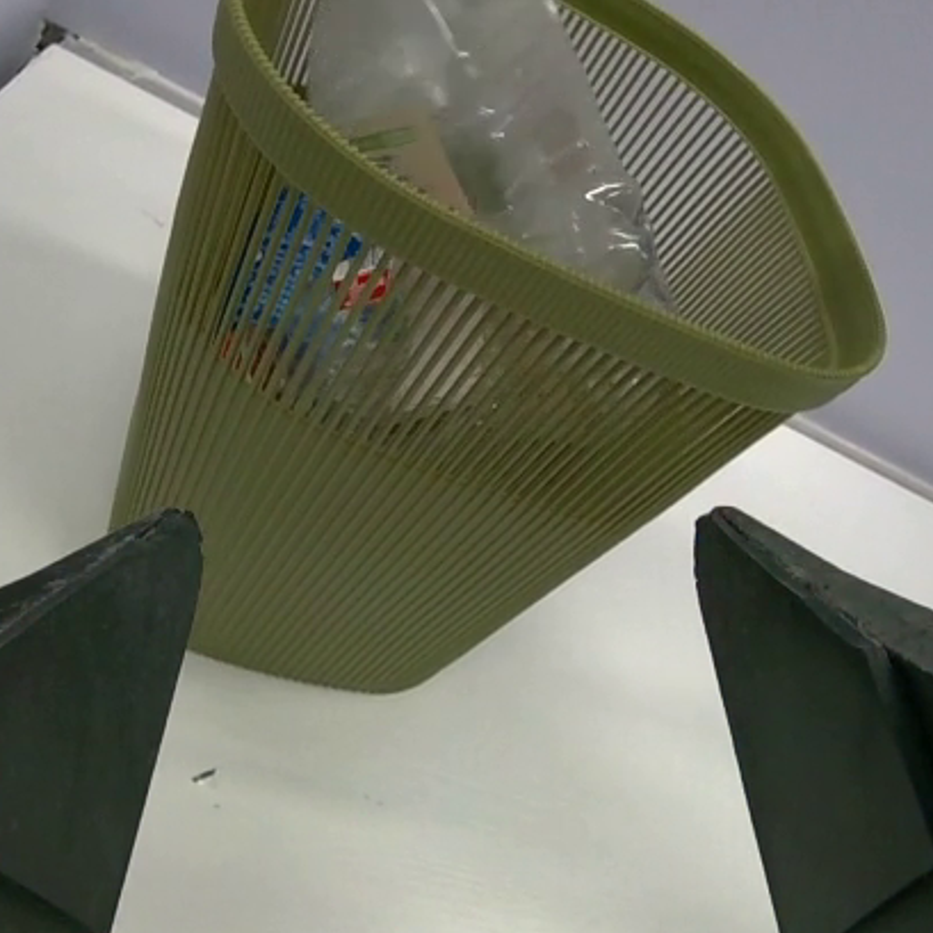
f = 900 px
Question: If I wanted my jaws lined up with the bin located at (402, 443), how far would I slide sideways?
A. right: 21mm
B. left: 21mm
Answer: B

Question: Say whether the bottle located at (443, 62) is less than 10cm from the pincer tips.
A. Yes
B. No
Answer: B

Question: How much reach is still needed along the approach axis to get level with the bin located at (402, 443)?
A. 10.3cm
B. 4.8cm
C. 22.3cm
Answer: A

